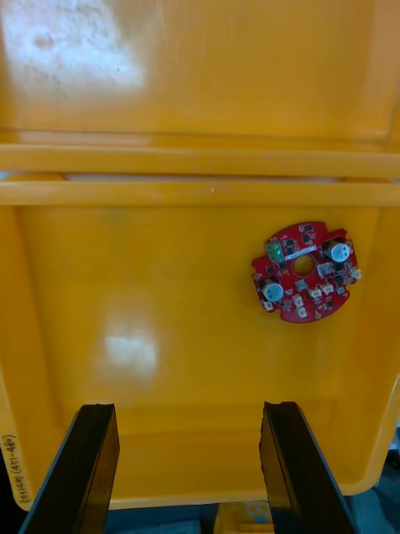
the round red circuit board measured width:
3.6 inches
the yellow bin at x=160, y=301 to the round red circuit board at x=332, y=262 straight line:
6.1 inches
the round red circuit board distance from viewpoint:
11.1 inches
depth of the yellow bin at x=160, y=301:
11.7 inches
